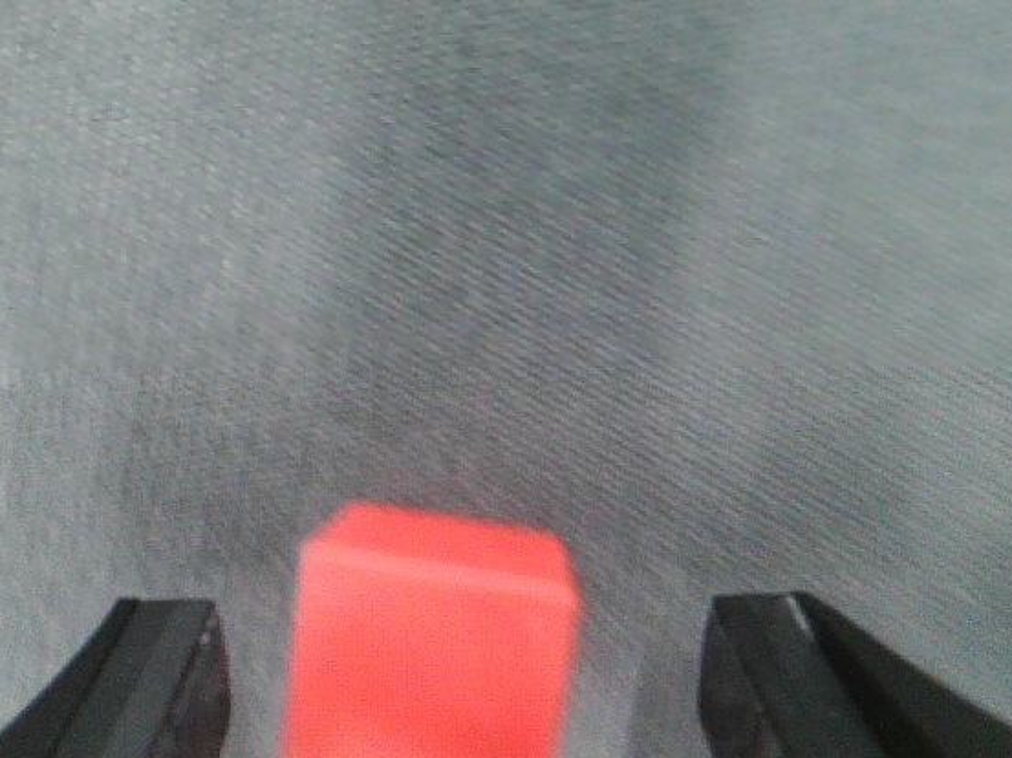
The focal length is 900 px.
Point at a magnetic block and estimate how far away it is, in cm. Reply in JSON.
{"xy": [436, 621], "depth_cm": 10.7}
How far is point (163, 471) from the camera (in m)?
0.142
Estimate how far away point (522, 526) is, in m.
0.139
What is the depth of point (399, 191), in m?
0.137
